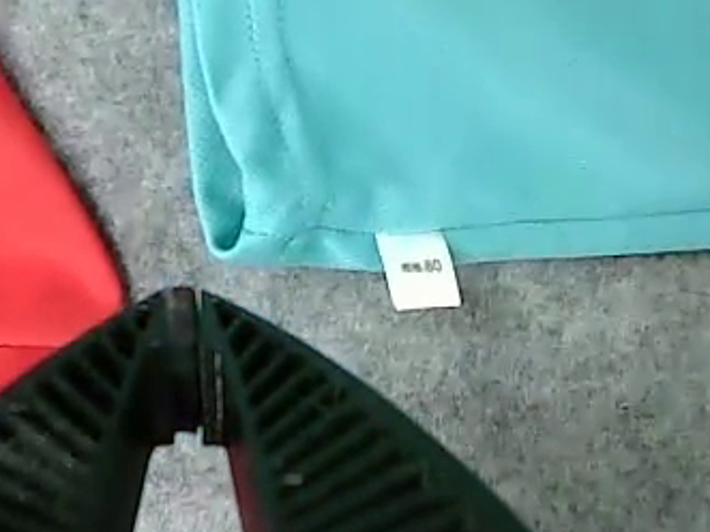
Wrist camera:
Query: which one is more distant the spot at (376, 3) or the spot at (123, 378)
Result: spot at (376, 3)
Query: From the camera, how far is the small white label at (425, 269) in centimetres? Leave out the unit.
Result: 21.9
Query: What distance separates the spot at (485, 183) from the camera in centimetres? Leave out the unit.
Result: 21.9
Query: In this image, is the spot at (588, 39) over 40cm away from the camera? Answer yes or no.
Result: No
Query: Can you tell how far the spot at (648, 329) is from the camera in centimetres? Leave out the unit.
Result: 23.4
Query: Please tell me the depth of the spot at (539, 215) as seen from the camera. Use centimetres. Leave out the unit.
Result: 22.3
Query: The spot at (329, 213): more than 8.9cm from the lens or not? Answer yes or no.
Result: Yes
